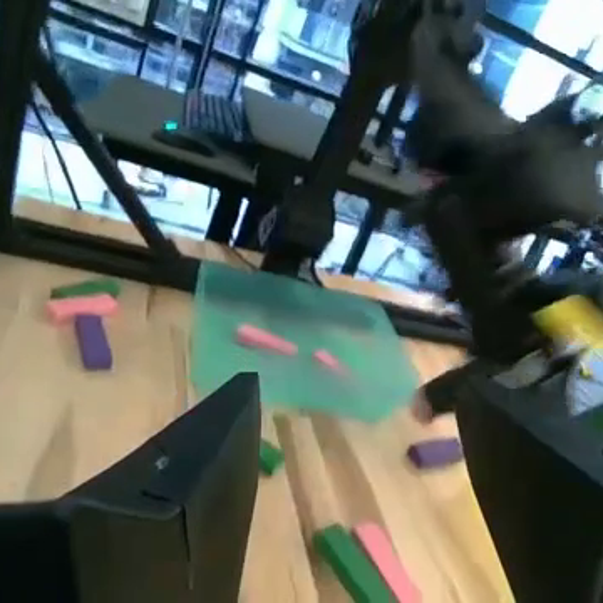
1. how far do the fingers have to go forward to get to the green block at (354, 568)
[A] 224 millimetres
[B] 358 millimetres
A
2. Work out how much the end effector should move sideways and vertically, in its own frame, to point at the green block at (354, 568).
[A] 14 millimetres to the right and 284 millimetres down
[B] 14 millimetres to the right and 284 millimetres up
A
